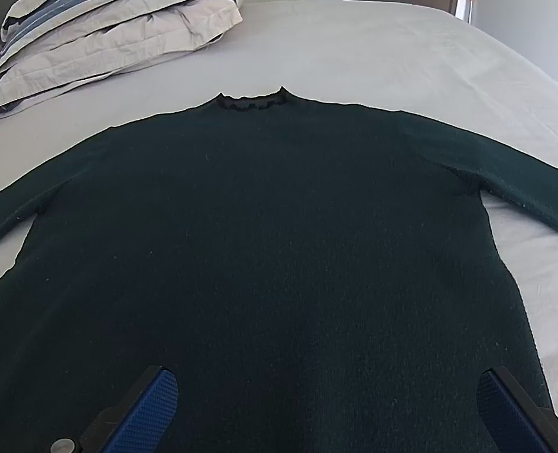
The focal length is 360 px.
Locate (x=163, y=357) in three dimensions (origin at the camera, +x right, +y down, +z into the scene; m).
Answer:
(-0.079, 0.084, 0.224)

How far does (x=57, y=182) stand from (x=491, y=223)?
47.7 centimetres

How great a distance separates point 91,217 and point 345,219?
244mm

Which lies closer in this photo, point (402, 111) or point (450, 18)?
point (402, 111)

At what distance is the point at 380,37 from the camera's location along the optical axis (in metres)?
0.777

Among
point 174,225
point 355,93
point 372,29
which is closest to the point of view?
point 174,225

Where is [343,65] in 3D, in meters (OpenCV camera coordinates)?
(0.109, -0.298, 0.620)

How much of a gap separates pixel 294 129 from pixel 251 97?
0.489 ft

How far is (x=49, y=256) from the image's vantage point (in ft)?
0.973

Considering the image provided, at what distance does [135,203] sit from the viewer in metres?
0.339

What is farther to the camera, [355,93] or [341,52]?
[341,52]

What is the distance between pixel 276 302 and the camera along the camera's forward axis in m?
0.248

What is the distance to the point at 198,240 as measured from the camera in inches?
11.72

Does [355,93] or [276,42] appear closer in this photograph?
[355,93]

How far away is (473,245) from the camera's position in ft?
0.894

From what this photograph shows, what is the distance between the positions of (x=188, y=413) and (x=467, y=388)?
0.570ft

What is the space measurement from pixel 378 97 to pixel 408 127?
12.5 cm

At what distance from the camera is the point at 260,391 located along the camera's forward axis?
20.3cm

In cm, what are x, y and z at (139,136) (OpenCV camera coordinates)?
(-18.1, -11.8, 44.0)

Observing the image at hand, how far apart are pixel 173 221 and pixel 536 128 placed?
0.523 m

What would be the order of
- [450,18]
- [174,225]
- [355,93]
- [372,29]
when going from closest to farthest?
[174,225]
[355,93]
[372,29]
[450,18]

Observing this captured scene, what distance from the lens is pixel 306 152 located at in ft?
1.258

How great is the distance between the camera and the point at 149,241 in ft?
0.987
